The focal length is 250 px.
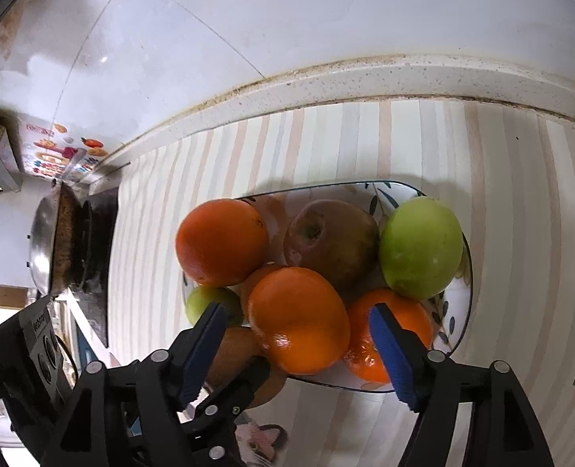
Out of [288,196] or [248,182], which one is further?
[248,182]

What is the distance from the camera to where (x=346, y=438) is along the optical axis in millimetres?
169

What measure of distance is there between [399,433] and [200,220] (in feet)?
0.835

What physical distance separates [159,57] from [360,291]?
29.5cm

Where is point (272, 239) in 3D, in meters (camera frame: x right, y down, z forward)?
(-0.014, 0.006, 0.233)

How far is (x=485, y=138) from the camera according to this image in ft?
0.500

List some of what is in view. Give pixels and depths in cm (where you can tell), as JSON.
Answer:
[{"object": "orange", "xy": [298, 318], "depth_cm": 11.1}, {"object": "floral plate", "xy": [456, 330], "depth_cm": 12.8}, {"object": "metal pan", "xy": [46, 246]}]

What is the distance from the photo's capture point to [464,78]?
0.142 meters

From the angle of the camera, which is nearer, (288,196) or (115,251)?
(288,196)

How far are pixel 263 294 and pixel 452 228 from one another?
108 mm

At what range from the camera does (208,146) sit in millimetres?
326

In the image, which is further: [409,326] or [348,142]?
[348,142]

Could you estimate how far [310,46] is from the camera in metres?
0.174

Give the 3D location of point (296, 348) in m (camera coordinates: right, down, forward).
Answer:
(0.004, 0.056, 0.111)

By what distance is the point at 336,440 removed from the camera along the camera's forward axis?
0.174 metres

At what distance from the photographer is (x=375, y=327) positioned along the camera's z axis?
99mm

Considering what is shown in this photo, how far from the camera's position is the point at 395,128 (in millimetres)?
197

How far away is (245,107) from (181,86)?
0.289 ft
